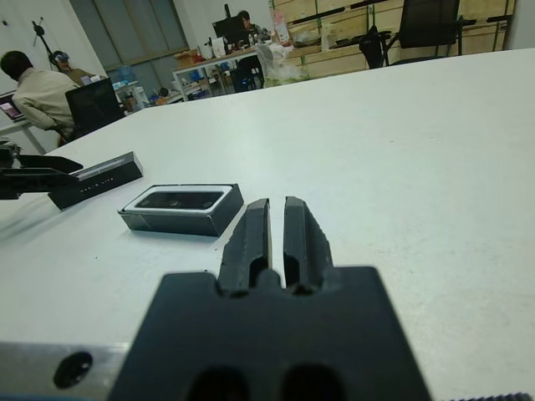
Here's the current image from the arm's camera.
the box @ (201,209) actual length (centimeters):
11.4
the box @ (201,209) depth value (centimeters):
20.1
